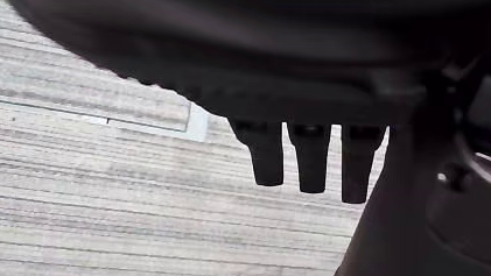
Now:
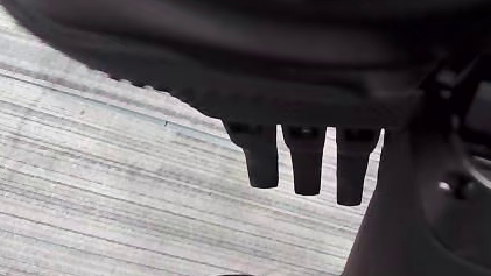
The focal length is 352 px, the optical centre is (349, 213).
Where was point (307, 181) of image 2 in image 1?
on the gripper
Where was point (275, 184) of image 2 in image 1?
on the gripper
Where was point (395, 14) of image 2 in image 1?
on the gripper
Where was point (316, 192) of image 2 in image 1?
on the gripper
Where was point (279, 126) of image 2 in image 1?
on the gripper
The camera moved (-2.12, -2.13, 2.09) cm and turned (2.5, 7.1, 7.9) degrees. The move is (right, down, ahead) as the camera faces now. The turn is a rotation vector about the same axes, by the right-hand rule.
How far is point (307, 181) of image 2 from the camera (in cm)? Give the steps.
In image 1: it moves with the camera, so can't triangulate
Estimated depth ~ 7.4 cm
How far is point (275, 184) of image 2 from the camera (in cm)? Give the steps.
In image 1: it moves with the camera, so can't triangulate
Estimated depth ~ 6.6 cm
